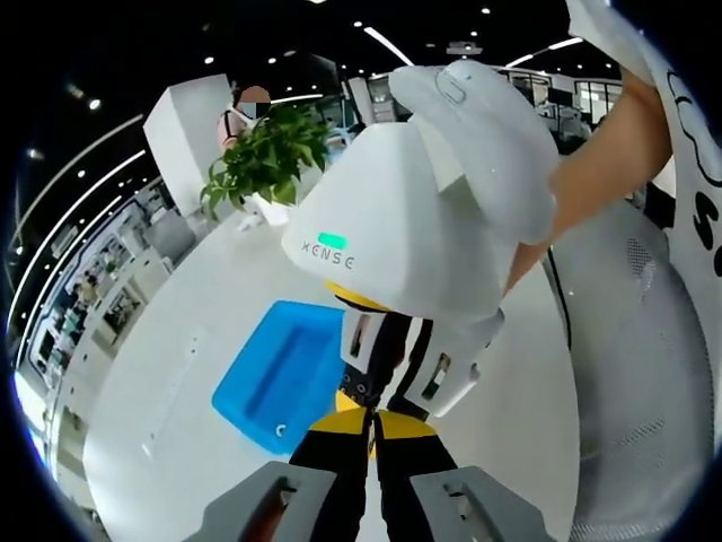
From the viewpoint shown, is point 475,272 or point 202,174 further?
point 202,174

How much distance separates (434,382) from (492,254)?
0.080 metres

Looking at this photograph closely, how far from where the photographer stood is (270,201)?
0.535 m

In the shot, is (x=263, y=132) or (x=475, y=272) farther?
(x=263, y=132)

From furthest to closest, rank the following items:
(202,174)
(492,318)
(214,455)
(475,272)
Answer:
(202,174) → (214,455) → (492,318) → (475,272)

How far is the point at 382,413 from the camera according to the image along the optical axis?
11.1cm

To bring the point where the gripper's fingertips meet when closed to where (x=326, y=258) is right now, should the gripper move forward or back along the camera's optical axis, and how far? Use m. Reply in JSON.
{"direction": "back", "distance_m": 0.057}

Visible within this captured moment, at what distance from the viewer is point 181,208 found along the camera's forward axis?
7.621 ft

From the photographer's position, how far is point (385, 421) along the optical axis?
3.96 inches

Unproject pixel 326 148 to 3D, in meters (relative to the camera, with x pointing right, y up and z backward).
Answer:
(-0.142, 0.427, -0.602)

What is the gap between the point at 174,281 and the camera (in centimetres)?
65.1

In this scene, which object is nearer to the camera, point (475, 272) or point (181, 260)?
point (475, 272)

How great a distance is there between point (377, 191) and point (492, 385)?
23.6 centimetres

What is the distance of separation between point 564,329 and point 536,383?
9.0 centimetres

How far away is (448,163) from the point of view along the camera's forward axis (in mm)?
47

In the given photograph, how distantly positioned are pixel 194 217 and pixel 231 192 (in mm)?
2182

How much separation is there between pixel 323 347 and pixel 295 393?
0.236 ft

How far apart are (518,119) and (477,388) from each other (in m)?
0.240

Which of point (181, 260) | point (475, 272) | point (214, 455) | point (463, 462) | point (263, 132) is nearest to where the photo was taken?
point (475, 272)

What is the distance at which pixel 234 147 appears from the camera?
0.467 m

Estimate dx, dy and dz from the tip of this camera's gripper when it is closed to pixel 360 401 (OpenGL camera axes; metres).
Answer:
(-0.012, -0.010, -0.025)

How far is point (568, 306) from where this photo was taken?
9.69 inches

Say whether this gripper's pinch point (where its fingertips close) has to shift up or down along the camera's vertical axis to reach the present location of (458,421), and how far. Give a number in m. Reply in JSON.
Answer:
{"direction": "down", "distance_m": 0.067}

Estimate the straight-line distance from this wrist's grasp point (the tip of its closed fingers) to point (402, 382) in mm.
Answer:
20

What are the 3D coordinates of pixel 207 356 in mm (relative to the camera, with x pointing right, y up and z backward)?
(-302, -114, -342)

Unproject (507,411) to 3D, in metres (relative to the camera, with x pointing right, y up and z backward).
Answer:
(0.132, -0.118, -0.189)

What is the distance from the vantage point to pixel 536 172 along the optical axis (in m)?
0.038
